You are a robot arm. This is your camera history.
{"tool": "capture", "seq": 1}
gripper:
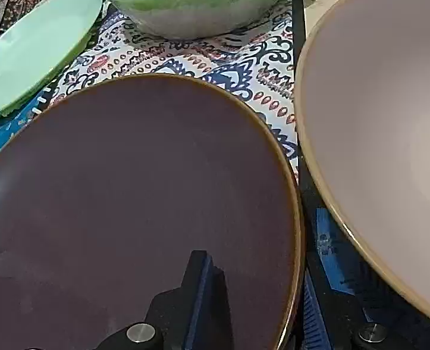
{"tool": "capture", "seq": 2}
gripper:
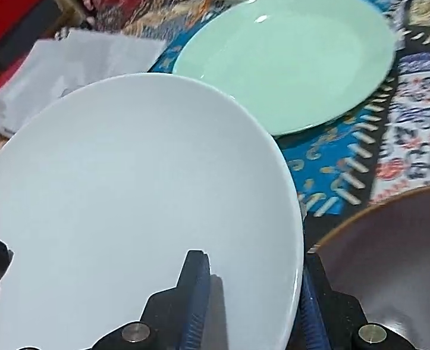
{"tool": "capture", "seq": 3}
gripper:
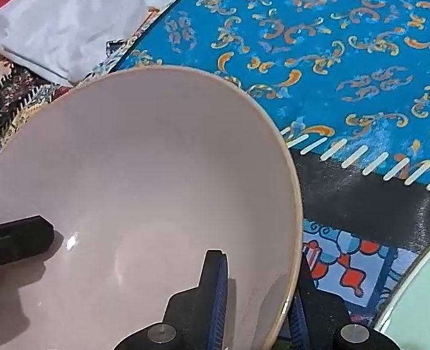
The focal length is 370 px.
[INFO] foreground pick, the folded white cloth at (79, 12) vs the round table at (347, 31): round table
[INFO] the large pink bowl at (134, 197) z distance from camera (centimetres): 18
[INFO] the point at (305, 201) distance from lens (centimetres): 16
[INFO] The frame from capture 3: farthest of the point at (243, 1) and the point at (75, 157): point at (243, 1)
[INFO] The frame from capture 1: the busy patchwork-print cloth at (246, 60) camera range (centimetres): 18
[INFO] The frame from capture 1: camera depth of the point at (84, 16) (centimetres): 32
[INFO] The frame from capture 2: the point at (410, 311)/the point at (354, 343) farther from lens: point at (410, 311)
